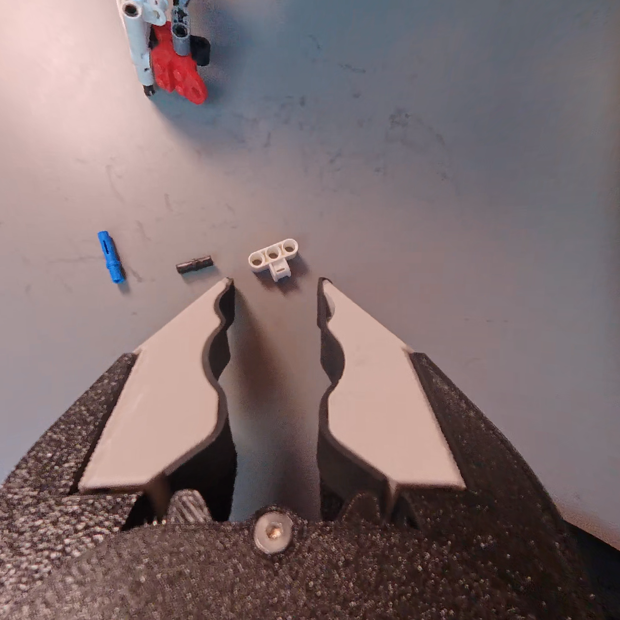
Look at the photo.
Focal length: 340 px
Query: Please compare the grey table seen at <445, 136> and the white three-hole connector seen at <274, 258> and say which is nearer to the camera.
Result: white three-hole connector
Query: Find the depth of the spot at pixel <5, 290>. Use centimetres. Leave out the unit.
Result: 13.8
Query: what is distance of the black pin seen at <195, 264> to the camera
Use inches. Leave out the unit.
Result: 5.8
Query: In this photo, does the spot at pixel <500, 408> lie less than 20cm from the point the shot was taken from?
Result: Yes.
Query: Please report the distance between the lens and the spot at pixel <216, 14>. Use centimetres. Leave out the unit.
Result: 17.5
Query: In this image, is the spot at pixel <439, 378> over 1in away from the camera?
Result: Yes.
